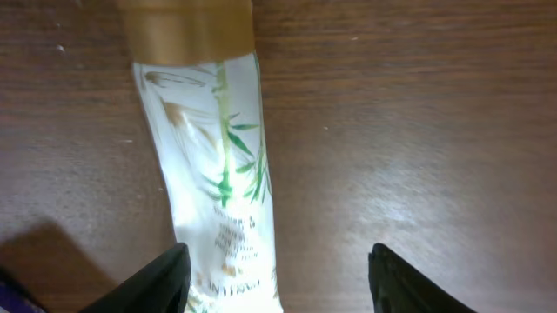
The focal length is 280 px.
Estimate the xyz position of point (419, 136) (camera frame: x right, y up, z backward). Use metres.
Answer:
(0.085, 0.011, -0.166)

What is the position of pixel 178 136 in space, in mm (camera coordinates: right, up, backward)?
(-43, 8, -125)

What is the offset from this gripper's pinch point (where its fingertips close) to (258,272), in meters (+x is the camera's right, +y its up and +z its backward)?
(-0.010, -0.031, -0.062)

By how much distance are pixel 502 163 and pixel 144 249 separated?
24.0 cm

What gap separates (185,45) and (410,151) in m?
0.14

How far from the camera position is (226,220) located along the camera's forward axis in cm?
13.9

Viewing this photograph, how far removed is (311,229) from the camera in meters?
0.19

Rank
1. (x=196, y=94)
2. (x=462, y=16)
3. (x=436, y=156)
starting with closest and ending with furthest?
(x=196, y=94) → (x=462, y=16) → (x=436, y=156)

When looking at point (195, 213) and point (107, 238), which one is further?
point (107, 238)

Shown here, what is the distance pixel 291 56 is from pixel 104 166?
129 millimetres

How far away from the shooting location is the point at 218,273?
0.15 metres

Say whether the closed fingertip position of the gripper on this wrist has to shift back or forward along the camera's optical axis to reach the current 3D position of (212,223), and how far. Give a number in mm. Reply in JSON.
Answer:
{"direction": "forward", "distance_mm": 46}

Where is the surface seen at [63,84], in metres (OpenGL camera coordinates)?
(-0.116, 0.038, -0.152)

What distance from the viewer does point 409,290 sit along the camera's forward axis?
66 millimetres

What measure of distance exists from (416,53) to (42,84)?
202 millimetres

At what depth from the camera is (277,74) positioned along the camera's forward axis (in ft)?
0.50

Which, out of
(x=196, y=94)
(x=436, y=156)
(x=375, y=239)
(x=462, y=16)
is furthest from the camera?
(x=375, y=239)

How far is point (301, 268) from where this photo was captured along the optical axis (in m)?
0.20

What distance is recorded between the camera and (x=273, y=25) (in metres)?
0.14

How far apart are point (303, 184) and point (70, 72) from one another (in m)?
0.14

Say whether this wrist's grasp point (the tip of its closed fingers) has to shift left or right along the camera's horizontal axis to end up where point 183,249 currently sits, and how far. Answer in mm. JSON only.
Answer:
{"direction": "left", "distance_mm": 29}

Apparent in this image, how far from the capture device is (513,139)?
168 mm

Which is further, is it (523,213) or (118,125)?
(523,213)

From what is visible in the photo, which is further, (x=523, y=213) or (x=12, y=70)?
(x=523, y=213)

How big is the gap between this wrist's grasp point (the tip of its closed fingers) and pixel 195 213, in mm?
63

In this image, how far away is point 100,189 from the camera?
176 mm
